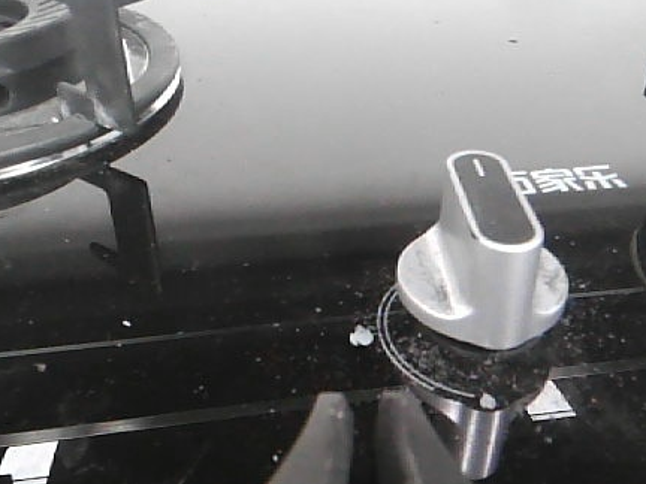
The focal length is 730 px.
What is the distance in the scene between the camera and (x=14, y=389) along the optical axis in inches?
7.10

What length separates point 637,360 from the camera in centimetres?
18.3

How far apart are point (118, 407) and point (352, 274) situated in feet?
0.24

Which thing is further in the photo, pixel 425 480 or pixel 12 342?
pixel 12 342

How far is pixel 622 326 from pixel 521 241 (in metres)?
0.06

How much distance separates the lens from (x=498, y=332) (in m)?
0.17

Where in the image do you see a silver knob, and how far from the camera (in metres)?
[488, 256], 0.160 metres

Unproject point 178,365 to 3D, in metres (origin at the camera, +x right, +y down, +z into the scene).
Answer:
(-0.036, 0.031, 0.186)

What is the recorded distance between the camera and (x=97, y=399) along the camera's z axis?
0.581ft

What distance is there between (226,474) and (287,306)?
0.06 m

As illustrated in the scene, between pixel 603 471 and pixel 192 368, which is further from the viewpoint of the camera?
pixel 192 368

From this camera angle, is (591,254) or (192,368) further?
(591,254)

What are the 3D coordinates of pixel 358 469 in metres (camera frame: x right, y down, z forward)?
(0.006, 0.036, 0.116)

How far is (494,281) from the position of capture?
16.3 centimetres

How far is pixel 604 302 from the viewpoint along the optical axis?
20.2cm

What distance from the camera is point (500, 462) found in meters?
0.16

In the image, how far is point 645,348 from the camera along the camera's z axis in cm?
18.7
